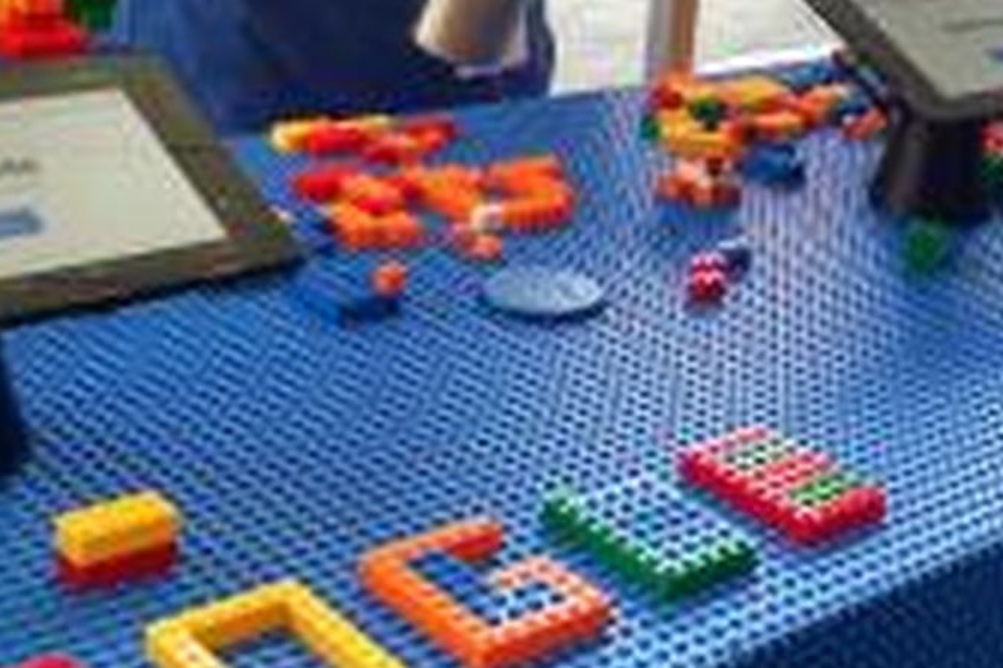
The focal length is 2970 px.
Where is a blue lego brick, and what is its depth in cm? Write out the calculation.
Location: (340, 296)
Opposite edges: (292, 284), (397, 311)
Size in pixels = √((397 - 292)² + (311 - 284)²) = 108 px
Physical size ≈ 5.6 cm
Distance = focal length · physical size / size in pixels = 2970 · 5.6 / 108 = 154.0 cm
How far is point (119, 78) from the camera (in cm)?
139.8
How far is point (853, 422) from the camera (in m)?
1.48
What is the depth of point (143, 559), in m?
1.28
